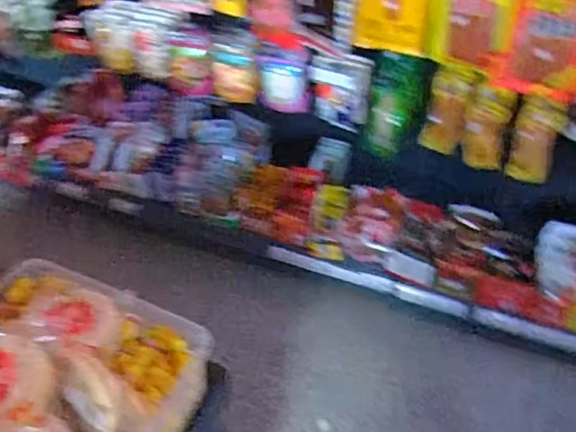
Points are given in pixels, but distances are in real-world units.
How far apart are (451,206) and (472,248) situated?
124 mm

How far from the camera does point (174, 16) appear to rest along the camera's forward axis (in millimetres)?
1463

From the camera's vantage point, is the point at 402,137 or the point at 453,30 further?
the point at 402,137

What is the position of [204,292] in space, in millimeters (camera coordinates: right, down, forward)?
(-252, 231, 1720)

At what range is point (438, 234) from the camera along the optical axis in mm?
1501

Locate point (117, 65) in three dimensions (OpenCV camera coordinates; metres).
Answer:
(-0.478, -0.422, 1.608)

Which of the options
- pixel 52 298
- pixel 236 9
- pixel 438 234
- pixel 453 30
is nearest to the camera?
pixel 52 298

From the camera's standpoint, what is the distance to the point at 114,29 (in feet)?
5.020

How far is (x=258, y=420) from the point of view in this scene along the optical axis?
58.83 inches

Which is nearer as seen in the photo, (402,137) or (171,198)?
(402,137)

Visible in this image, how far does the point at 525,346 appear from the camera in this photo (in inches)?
57.92

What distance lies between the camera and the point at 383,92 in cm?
138.5

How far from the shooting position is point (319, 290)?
1.657 meters

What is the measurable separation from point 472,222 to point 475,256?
0.093 meters

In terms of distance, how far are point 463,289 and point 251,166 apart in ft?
2.289

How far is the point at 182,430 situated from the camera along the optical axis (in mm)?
719

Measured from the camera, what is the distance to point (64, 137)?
182.0 centimetres

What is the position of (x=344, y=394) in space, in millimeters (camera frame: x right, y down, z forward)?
(156, 495, 1560)

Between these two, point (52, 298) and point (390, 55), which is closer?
point (52, 298)

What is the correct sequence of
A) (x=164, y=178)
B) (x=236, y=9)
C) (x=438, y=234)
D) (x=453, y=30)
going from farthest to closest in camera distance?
1. (x=164, y=178)
2. (x=438, y=234)
3. (x=236, y=9)
4. (x=453, y=30)

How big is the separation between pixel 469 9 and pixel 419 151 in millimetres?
401

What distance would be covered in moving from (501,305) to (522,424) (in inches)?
12.05

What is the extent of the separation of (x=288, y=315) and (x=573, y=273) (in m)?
0.792
